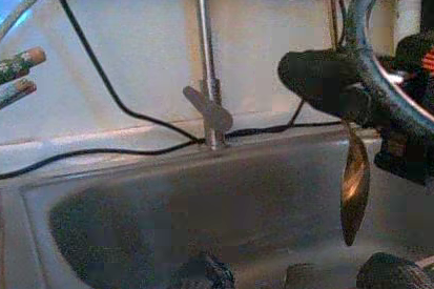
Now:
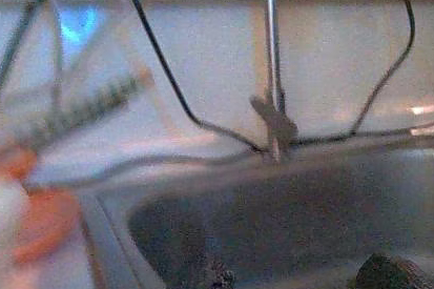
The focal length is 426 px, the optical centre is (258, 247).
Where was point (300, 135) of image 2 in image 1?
[236, 125]
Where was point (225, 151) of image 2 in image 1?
[161, 143]
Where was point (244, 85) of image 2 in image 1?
[178, 75]
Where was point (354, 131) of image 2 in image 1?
[292, 123]
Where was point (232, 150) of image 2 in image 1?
[169, 142]
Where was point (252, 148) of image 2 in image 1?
[189, 139]
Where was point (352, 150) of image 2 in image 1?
[292, 141]
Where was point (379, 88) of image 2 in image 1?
hidden
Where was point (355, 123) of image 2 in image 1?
[293, 115]
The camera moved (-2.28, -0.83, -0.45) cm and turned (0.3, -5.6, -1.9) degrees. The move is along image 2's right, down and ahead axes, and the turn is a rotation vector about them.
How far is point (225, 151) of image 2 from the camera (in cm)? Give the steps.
Match in image 1: (161, 143)
Lens distortion: small
Without the rotation = (161, 143) rotated by (-0.3, 5.6, 1.9) degrees = (207, 145)
Disparity in x = 207 - 225 = -18 px
Pixels from centre = 207 - 258 = -51 px
Depth = (focal length * move right - pixels from centre * move ahead) / disparity = (426 * (-2.28) - (-51) * (-0.45)) / (-18) = (-971.28 - 22.95) / (-18) = -994.23 / (-18) = 55.2 cm
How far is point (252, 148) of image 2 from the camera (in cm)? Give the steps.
Match in image 1: (189, 139)
Lens distortion: small
Without the rotation = (189, 139) rotated by (-0.3, 5.6, 1.9) degrees = (235, 141)
Disparity in x = 235 - 252 = -17 px
Pixels from centre = 235 - 258 = -23 px
Depth = (focal length * move right - pixels from centre * move ahead) / disparity = (426 * (-2.28) - (-23) * (-0.45)) / (-17) = (-971.28 - 10.35) / (-17) = -981.63 / (-17) = 57.7 cm
